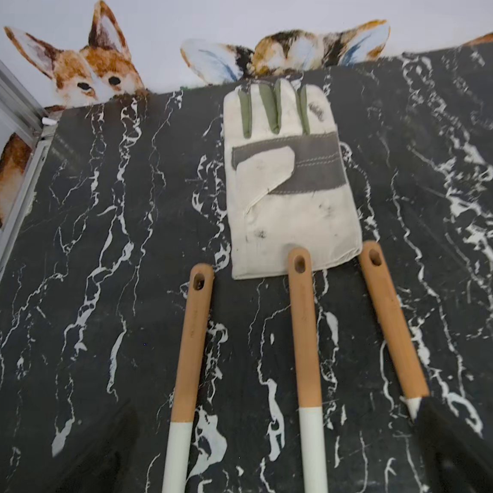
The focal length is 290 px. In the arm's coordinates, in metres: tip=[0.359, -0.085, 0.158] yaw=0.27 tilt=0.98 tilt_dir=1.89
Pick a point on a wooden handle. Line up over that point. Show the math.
Wooden handle: pixel (192, 345)
Where the gripper would land: (295, 418)
Error right in the picture ≈ -0.083 m
Error up in the picture ≈ 0.050 m
Picture right, in the arm's axes = (cos(yaw), sin(yaw)) = (cos(0.27), sin(0.27)) = (0.964, 0.267)
Picture up, in the arm's axes = (-sin(yaw), cos(yaw)) = (-0.267, 0.964)
Move = error right × picture right + error up × picture up = -0.083 × (0.964, 0.267) + 0.050 × (-0.267, 0.964) = (-0.093, 0.026) m
Goal = tip + move = (0.359, -0.085) + (-0.093, 0.026) = (0.266, -0.059) m
Length of the move = √((-0.093)² + 0.026²) = 0.097 m
Lined up before the move (within 0.02 m)? 0.097 ≥ 0.02, so no
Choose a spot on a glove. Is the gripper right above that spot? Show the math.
Glove: pixel (289, 197)
Where the gripper would land: (295, 418)
Error right in the picture ≈ 0.001 m
Error up in the picture ≈ 0.191 m
Picture right, in the arm's axes = (cos(yaw), sin(yaw)) = (cos(0.27), sin(0.27)) = (0.964, 0.267)
Picture up, in the arm's axes = (-sin(yaw), cos(yaw)) = (-0.267, 0.964)
Move = error right × picture right + error up × picture up = 0.001 × (0.964, 0.267) + 0.191 × (-0.267, 0.964) = (-0.050, 0.184) m
Goal = tip + move = (0.359, -0.085) + (-0.050, 0.184) = (0.309, 0.099) m
Length of the move = √((-0.050)² + 0.184²) = 0.191 m
Lined up (within 0.02 m)? 0.191 ≥ 0.02, so no
